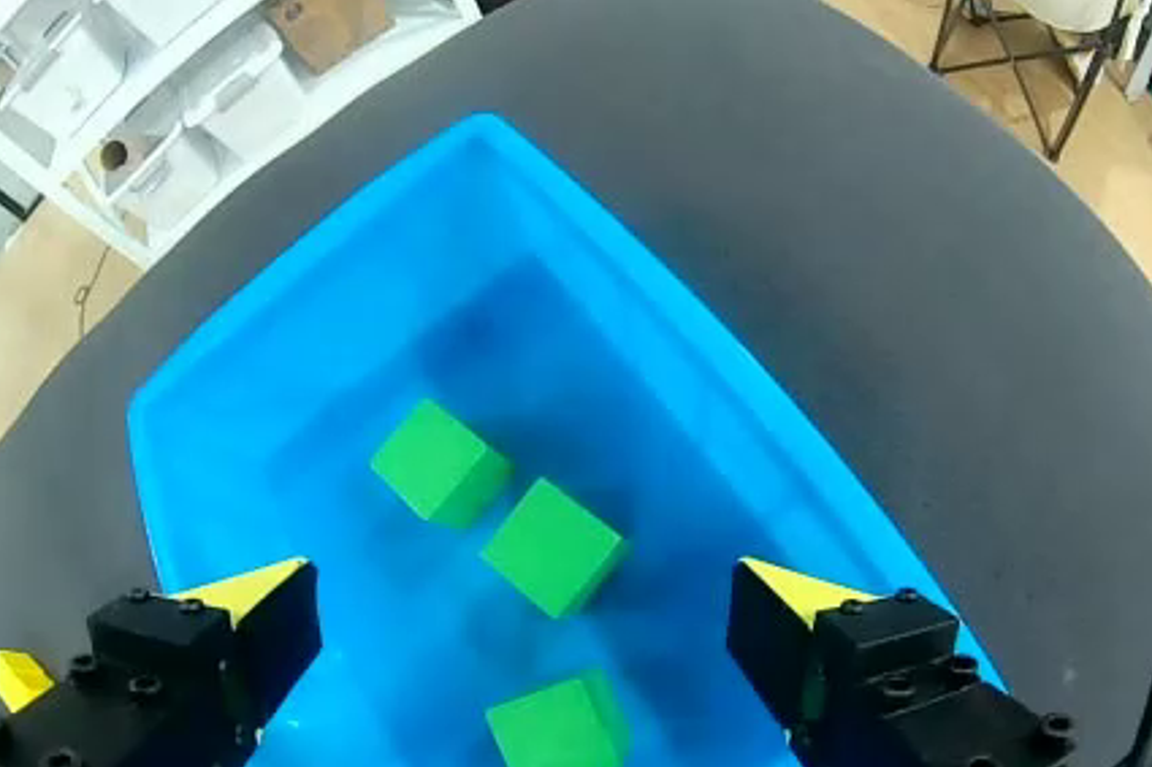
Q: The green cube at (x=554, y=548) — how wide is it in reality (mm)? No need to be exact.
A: ~31 mm
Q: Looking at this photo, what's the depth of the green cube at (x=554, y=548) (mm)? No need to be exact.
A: ~153 mm
